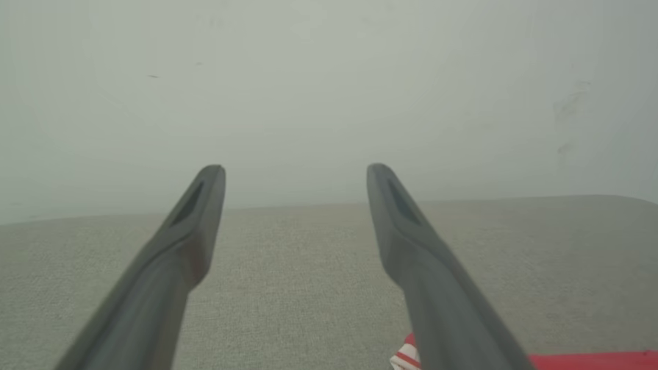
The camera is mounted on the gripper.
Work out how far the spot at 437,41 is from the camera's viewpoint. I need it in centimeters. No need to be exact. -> 65 cm
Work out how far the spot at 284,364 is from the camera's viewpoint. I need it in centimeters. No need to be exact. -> 28 cm
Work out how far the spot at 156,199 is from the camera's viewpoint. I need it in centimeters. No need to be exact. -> 67 cm
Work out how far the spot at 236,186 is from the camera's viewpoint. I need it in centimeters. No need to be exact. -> 69 cm
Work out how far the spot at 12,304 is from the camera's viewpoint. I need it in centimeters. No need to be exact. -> 31 cm
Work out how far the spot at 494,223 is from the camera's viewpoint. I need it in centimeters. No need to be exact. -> 50 cm
